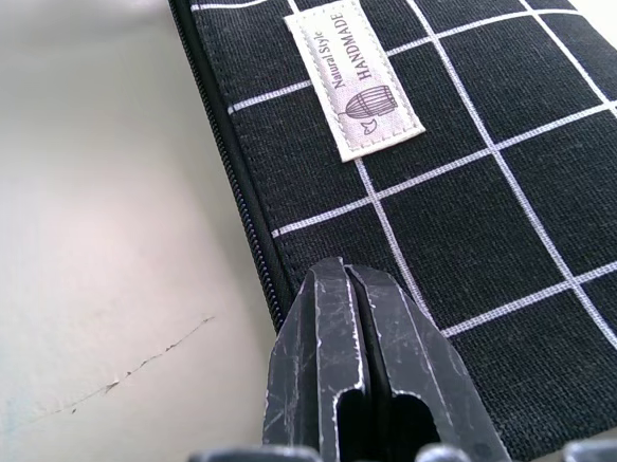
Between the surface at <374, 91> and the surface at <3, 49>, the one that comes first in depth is the surface at <374, 91>.
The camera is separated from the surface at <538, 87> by 119mm.
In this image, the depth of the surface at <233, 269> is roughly 126mm.
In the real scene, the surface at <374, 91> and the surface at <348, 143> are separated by 18mm, point to point.
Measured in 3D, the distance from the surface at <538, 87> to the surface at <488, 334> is 74mm.
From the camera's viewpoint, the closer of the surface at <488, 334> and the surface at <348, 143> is the surface at <488, 334>.
